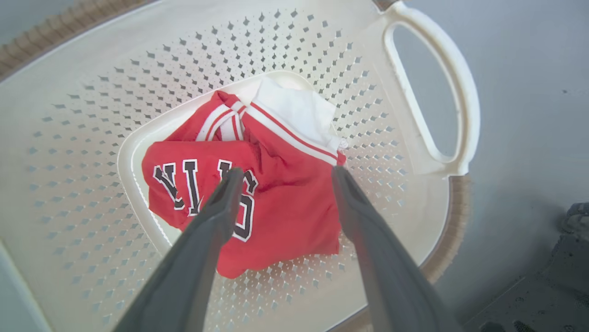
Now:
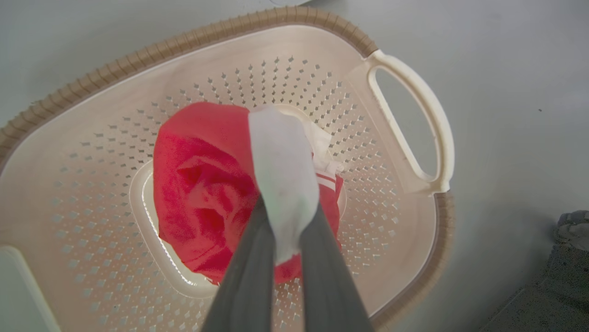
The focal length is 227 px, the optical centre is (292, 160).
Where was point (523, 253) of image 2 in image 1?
[529, 241]
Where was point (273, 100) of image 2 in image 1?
[274, 65]
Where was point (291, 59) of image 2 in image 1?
[294, 13]
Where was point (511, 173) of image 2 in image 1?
[527, 158]
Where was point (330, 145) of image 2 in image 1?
[334, 119]
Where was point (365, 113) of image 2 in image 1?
[376, 82]
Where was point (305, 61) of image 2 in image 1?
[310, 17]
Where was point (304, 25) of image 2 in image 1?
out of view
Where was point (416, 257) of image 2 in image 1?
[422, 244]
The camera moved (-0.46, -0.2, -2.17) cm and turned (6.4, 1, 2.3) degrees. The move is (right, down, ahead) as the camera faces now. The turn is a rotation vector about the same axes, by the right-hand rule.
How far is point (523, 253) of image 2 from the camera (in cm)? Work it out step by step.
Match in image 1: (529, 241)
Lens distortion: too large to triangulate
Depth by eye ≈ 35.2 cm
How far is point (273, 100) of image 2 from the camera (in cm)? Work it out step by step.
Match in image 1: (274, 65)
Lens distortion: small
Corrected for the turn = (274, 65) rotated by (-6.4, -1, -2.3) degrees = (268, 94)
Parallax in y = 94 − 100 = -6 px, too small to triangulate
Depth by eye ≈ 27.5 cm
